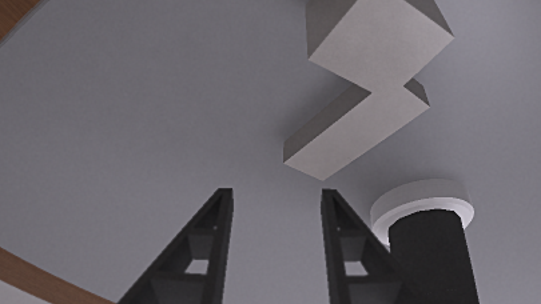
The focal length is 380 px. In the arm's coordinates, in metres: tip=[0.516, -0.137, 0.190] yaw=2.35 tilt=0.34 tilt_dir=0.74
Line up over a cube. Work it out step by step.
Cube: at (373, 23)
Going straight down, the gripper lands at: (282, 18)
Offset right in the image ≈ 0.033 m
Offset up in the image ≈ 0.026 m
Image right, in the arm's axes = (cos(yaw), sin(yaw)) = (cos(2.35), sin(2.35)) = (-0.703, 0.711)
Image up, in the arm's axes = (-sin(yaw), cos(yaw)) = (-0.711, -0.703)
Move = offset right × image right + offset up × image up = 0.033 × (-0.703, 0.711) + 0.026 × (-0.711, -0.703) = (-0.042, 0.005) m
New position = tip + move = (0.516, -0.137) + (-0.042, 0.005) = (0.474, -0.132) m
Length of the move = √((-0.042)² + 0.005²) = 0.042 m
Lined up before the move (within 0.02 m)? 0.042 ≥ 0.02, so no
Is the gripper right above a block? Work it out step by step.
Block: at (351, 128)
Going straight down, the gripper lands at: (282, 18)
Offset right in the image ≈ 0.041 m
Offset up in the image ≈ -0.058 m
Image right, in the arm's axes = (cos(yaw), sin(yaw)) = (cos(2.35), sin(2.35)) = (-0.703, 0.711)
Image up, in the arm's axes = (-sin(yaw), cos(yaw)) = (-0.711, -0.703)
Move = offset right × image right + offset up × image up = 0.041 × (-0.703, 0.711) + (-0.058) × (-0.711, -0.703) = (0.012, 0.070) m
New position = tip + move = (0.516, -0.137) + (0.012, 0.070) = (0.528, -0.067) m
Length of the move = √(0.012² + 0.070²) = 0.071 m
Lined up (within 0.02 m)? 0.071 ≥ 0.02, so no
